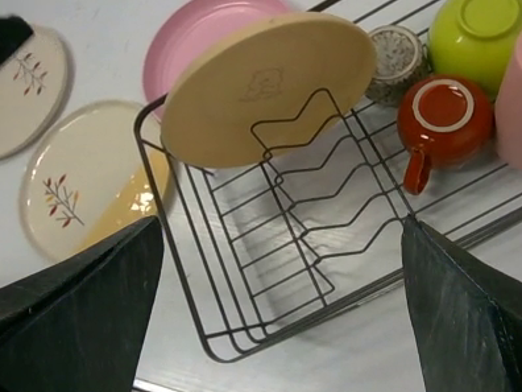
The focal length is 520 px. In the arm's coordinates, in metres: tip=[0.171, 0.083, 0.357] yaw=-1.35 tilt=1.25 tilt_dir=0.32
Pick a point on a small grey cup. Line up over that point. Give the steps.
Small grey cup: pixel (400, 62)
Where the gripper would land: (410, 318)
Offset right in the picture ≈ 0.013 m
Offset up in the picture ≈ 0.226 m
Picture right, in the arm's axes = (cos(yaw), sin(yaw)) = (cos(-1.35), sin(-1.35)) = (0.219, -0.976)
Picture up, in the arm's axes = (-sin(yaw), cos(yaw)) = (0.976, 0.219)
Move = offset right × picture right + offset up × picture up = 0.013 × (0.219, -0.976) + 0.226 × (0.976, 0.219) = (0.223, 0.037) m
Goal = tip + move = (0.171, 0.083) + (0.223, 0.037) = (0.394, 0.120) m
Distance to move = √(0.223² + 0.037²) = 0.226 m
Lined up to begin with (within 0.02 m)? 0.226 ≥ 0.02, so no
